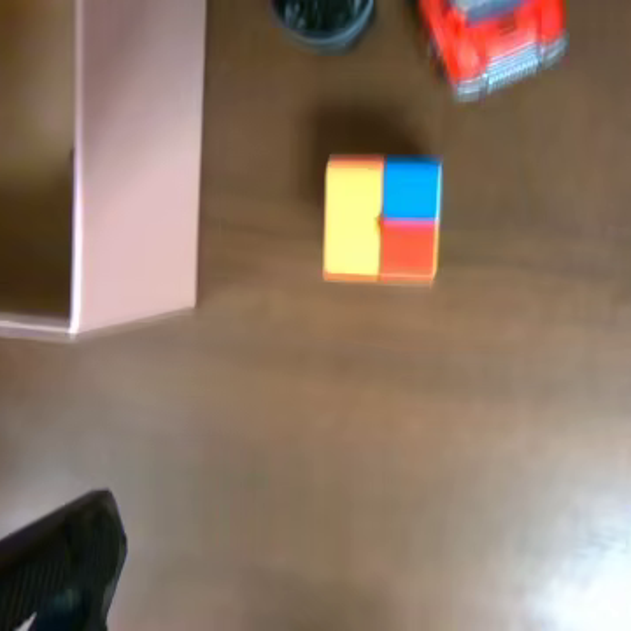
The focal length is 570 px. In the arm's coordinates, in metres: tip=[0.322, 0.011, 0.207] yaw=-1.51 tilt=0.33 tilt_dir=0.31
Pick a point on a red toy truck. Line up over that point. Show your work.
Red toy truck: at (496, 37)
Where the gripper would land: (432, 334)
Error right in the picture ≈ 0.028 m
Error up in the picture ≈ 0.139 m
Picture right, in the arm's axes = (cos(yaw), sin(yaw)) = (cos(-1.51), sin(-1.51)) = (0.061, -0.998)
Picture up, in the arm's axes = (-sin(yaw), cos(yaw)) = (0.998, 0.061)
Move = error right × picture right + error up × picture up = 0.028 × (0.061, -0.998) + 0.139 × (0.998, 0.061) = (0.140, -0.019) m
Goal = tip + move = (0.322, 0.011) + (0.140, -0.019) = (0.462, -0.008) m
Distance to move = √(0.140² + (-0.019)²) = 0.141 m
Lined up before moving (within 0.02 m)? 0.141 ≥ 0.02, so no
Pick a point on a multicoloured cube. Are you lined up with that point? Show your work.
Multicoloured cube: at (384, 190)
Where the gripper would land: (432, 334)
Error right in the picture ≈ -0.021 m
Error up in the picture ≈ 0.071 m
Picture right, in the arm's axes = (cos(yaw), sin(yaw)) = (cos(-1.51), sin(-1.51)) = (0.061, -0.998)
Picture up, in the arm's axes = (-sin(yaw), cos(yaw)) = (0.998, 0.061)
Move = error right × picture right + error up × picture up = -0.021 × (0.061, -0.998) + 0.071 × (0.998, 0.061) = (0.070, 0.025) m
Goal = tip + move = (0.322, 0.011) + (0.070, 0.025) = (0.392, 0.036) m
Distance to move = √(0.070² + 0.025²) = 0.074 m
Lined up (within 0.02 m)? 0.074 ≥ 0.02, so no
